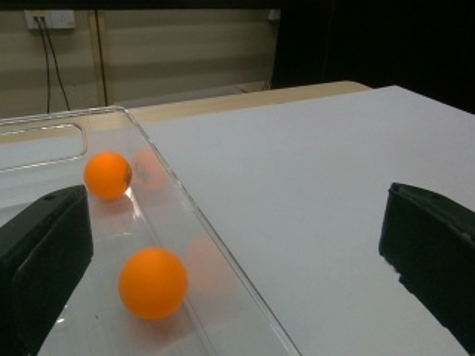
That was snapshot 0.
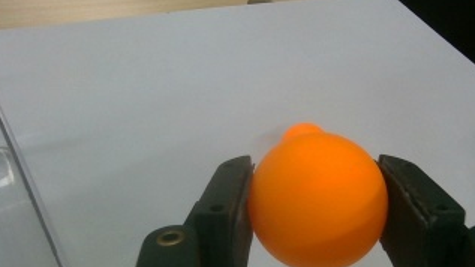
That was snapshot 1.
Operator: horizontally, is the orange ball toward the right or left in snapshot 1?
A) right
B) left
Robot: A) right
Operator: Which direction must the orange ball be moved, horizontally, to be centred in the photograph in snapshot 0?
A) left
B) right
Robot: B) right
